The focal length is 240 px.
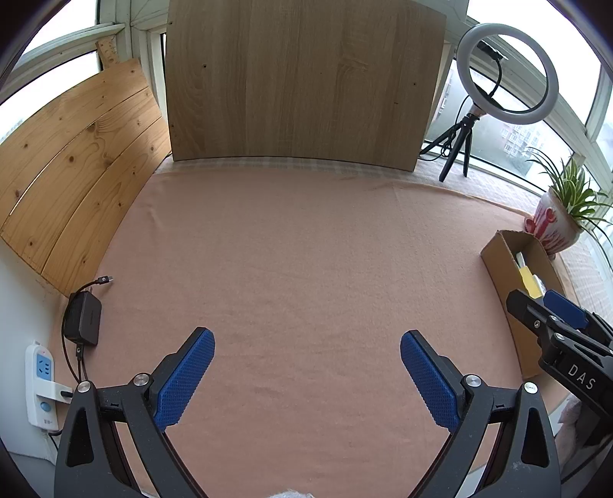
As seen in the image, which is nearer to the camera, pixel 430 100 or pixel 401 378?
pixel 401 378

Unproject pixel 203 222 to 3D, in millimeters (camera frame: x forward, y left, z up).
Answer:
(354, 167, 58)

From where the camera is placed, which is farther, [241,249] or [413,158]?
[413,158]

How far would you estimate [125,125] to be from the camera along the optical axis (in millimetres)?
308

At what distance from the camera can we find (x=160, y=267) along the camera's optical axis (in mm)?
298

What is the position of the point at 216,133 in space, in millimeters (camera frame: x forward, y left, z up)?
(429, 193, 268)

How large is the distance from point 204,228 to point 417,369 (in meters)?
0.348

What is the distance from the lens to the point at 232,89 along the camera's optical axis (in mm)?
363

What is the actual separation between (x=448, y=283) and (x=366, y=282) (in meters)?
0.146

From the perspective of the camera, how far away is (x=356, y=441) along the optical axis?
19.5 cm

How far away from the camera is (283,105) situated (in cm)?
40.4

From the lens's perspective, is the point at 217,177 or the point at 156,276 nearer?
the point at 156,276

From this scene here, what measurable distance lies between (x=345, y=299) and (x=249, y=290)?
123 millimetres

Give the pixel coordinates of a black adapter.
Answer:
(82, 318)

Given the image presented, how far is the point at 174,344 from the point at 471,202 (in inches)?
26.38

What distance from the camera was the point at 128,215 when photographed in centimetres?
34.8

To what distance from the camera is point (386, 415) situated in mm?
213

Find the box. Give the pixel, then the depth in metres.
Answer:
[502, 268], 0.306 metres

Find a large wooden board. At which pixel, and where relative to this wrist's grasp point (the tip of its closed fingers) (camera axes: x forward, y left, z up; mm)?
(303, 84), offset (248, 7, 382)

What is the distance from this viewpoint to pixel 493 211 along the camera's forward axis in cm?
47.5
